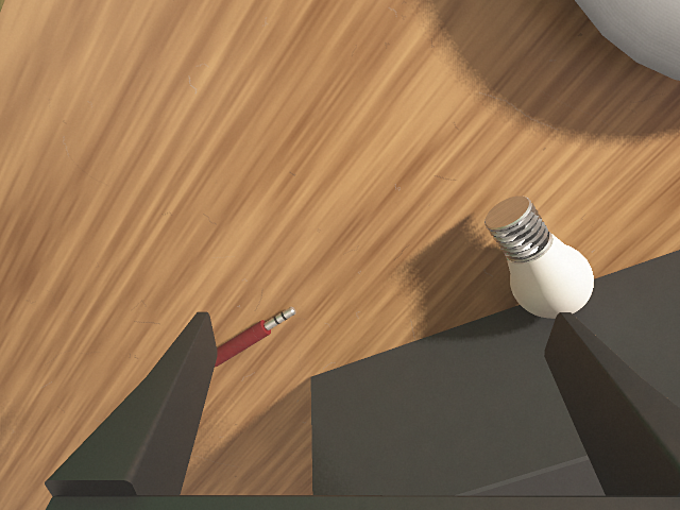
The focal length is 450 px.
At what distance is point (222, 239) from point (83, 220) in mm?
48

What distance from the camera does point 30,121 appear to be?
141mm

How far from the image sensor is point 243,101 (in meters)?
0.143

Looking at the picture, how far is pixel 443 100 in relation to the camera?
14.7cm

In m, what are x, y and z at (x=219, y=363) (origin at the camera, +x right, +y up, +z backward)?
(-0.049, -0.044, -0.183)

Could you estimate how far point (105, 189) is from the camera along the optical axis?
0.153 m

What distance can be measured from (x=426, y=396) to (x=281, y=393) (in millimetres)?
69

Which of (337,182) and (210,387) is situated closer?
(337,182)

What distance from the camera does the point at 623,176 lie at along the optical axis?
0.538 ft

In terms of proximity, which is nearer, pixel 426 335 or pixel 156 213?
pixel 156 213

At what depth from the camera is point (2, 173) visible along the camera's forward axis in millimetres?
148

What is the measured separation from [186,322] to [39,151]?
0.257 ft

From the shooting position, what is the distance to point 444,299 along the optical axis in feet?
0.601

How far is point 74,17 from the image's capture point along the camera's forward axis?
0.424 ft

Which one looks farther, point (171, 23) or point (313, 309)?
point (313, 309)

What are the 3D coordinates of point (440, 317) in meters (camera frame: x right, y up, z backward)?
(0.042, -0.026, -0.187)

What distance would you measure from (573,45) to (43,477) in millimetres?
286
